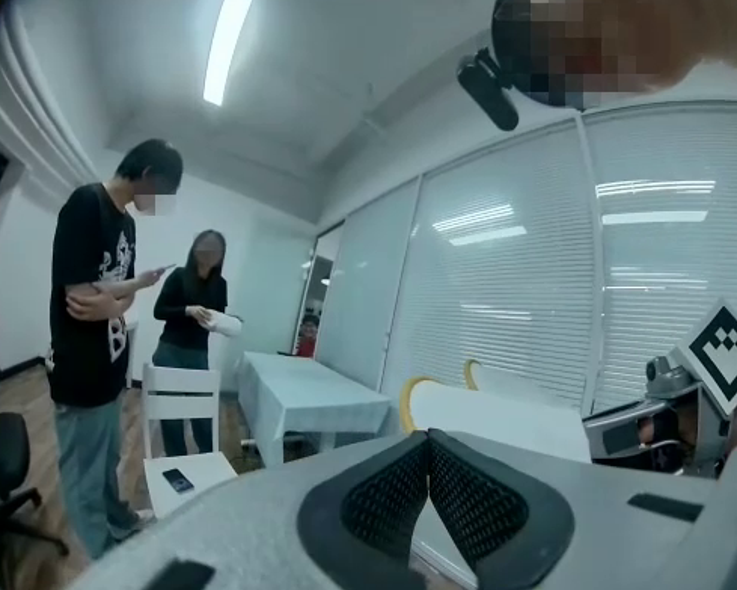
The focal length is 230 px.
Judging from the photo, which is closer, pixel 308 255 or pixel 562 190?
pixel 562 190

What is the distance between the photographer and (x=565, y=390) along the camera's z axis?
1.781ft

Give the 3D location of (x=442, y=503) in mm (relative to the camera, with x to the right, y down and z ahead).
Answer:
(28, 91, 72)

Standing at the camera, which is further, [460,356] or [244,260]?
[244,260]

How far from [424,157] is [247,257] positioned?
2245 mm

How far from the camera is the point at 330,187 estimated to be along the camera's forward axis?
10.831 feet

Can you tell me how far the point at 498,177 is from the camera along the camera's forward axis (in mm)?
1012

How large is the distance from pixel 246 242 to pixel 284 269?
1.858 ft

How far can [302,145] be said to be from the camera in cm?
292.5

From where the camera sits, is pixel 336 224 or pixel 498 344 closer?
pixel 498 344

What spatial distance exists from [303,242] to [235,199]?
1.007 meters

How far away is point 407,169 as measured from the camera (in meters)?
1.717

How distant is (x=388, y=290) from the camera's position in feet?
4.882

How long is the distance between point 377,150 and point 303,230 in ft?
4.647

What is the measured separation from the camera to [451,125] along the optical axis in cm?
143.5

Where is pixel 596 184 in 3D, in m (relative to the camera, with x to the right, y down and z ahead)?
(0.872, -0.483, 0.591)

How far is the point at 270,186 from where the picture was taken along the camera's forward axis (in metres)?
2.896

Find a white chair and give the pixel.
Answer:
[510,414]
